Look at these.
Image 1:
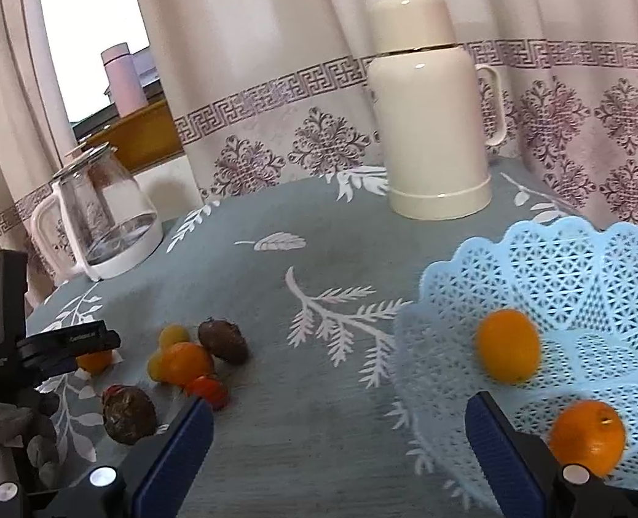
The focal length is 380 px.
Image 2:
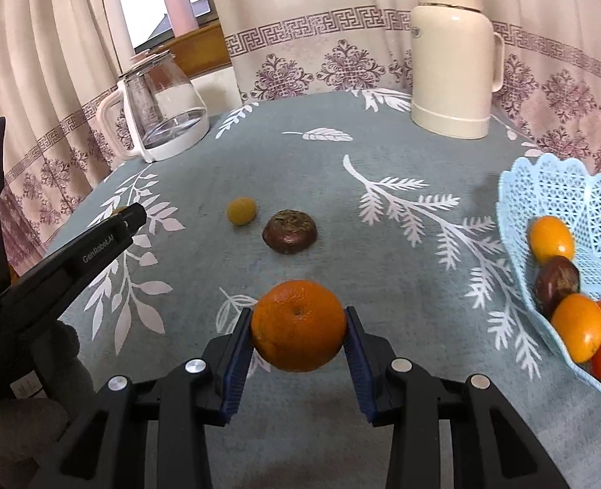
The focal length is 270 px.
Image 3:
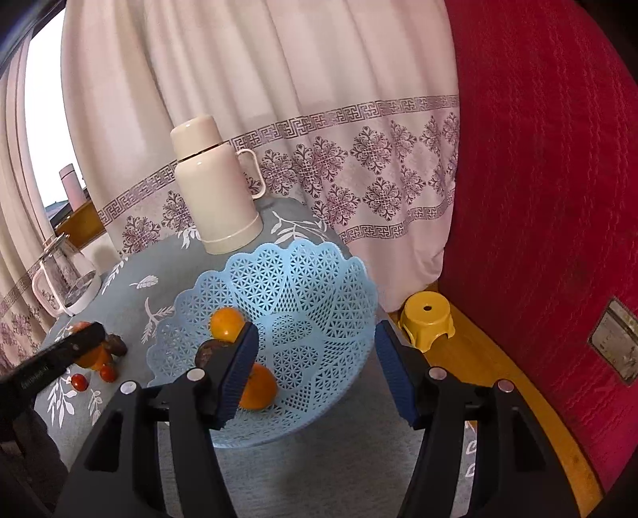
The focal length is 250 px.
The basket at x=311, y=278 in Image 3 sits 25.7 cm from the camera.
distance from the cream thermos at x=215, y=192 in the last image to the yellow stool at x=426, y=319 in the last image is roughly 84.9 cm
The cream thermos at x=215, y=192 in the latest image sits 37.3 cm from the camera.
